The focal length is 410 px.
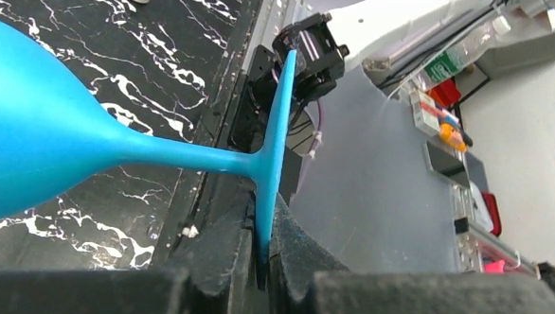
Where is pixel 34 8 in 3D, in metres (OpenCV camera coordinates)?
(-0.257, -0.157, 0.418)

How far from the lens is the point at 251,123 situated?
0.544m

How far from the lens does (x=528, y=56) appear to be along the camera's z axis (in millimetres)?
2715

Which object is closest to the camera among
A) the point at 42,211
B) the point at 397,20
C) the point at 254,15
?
the point at 42,211

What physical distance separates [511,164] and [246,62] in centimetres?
250.9

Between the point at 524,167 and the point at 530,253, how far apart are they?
0.540m

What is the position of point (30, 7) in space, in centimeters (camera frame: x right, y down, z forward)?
(-25.9, -15.8, 41.5)

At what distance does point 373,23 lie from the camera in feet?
1.539

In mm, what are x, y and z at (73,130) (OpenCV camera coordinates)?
(-62, -8, 121)

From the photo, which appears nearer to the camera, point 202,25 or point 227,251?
point 227,251

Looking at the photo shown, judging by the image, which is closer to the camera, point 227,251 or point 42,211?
point 227,251

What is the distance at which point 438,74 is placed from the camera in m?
0.855

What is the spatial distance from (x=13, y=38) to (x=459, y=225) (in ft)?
2.676

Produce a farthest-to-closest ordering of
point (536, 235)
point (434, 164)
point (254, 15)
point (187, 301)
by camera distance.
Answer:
point (536, 235) > point (434, 164) > point (254, 15) > point (187, 301)

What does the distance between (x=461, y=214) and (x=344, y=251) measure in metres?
0.377

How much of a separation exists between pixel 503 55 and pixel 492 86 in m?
0.295

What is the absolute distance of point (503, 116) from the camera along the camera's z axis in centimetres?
279.9

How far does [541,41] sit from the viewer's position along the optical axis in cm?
263.1

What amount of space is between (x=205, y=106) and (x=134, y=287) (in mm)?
494

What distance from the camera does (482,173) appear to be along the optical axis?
268.8 cm

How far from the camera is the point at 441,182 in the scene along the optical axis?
2.754 ft

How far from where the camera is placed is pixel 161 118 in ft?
1.523

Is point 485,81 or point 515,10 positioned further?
point 485,81
